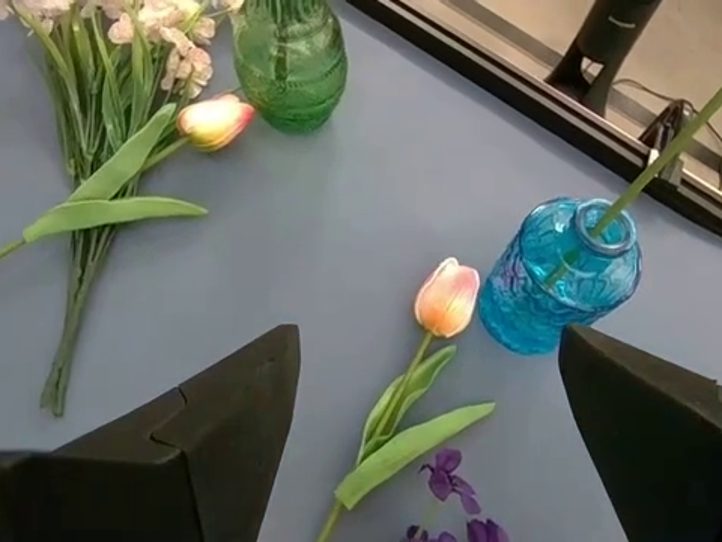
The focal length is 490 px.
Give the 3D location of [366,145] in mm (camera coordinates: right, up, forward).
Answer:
(5, 91, 354)

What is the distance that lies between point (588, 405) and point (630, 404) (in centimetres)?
1.4

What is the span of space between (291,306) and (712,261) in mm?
290

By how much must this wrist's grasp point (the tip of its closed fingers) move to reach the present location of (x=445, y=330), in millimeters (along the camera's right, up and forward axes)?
(31, -17, 171)

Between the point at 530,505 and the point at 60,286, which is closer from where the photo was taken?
the point at 530,505

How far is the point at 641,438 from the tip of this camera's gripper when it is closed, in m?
0.044

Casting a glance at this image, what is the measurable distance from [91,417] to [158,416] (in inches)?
9.66

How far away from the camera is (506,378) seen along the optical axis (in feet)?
0.940

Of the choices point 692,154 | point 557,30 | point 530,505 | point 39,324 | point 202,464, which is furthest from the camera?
point 557,30

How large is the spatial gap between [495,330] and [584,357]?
0.200 meters

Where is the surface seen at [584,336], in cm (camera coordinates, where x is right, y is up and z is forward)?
(4.5, -1.3, 9.4)

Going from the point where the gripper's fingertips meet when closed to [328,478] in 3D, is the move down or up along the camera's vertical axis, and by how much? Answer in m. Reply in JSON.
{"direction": "down", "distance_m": 0.093}

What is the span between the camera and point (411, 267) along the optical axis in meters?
0.316

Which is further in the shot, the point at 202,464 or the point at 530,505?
the point at 530,505

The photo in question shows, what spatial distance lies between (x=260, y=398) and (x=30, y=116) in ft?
1.210

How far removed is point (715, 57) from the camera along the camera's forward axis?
1615 mm

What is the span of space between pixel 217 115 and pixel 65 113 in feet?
0.354

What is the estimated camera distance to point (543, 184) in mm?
345

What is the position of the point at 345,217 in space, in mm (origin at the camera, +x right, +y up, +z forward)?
(-10, 36, 329)

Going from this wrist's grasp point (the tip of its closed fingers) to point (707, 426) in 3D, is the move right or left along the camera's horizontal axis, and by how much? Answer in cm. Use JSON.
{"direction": "right", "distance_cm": 2.8}

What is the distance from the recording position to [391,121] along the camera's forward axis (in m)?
0.363

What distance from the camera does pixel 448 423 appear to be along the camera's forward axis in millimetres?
266

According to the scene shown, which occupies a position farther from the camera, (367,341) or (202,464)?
(367,341)

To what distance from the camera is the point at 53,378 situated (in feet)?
0.914

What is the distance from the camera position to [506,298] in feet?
0.861

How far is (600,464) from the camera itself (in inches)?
3.46

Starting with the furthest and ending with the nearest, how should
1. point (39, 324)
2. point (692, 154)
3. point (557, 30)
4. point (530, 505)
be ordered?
point (557, 30), point (692, 154), point (39, 324), point (530, 505)
